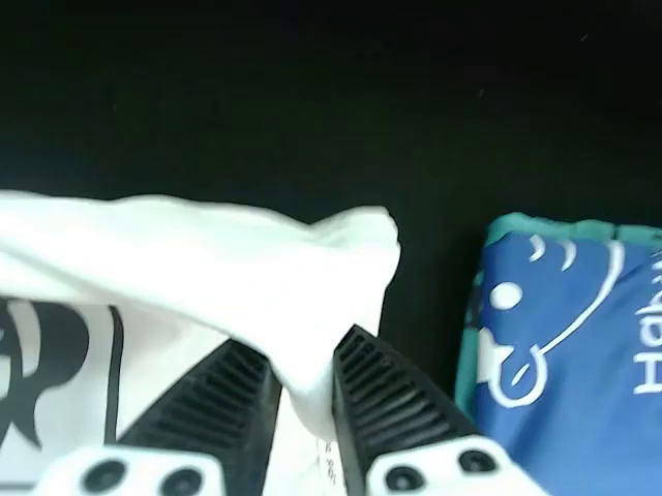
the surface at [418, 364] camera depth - 231 millimeters.
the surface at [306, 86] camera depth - 239 millimeters.
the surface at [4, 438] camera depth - 194 millimeters.
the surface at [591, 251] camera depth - 207 millimeters.
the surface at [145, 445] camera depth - 82 millimeters.
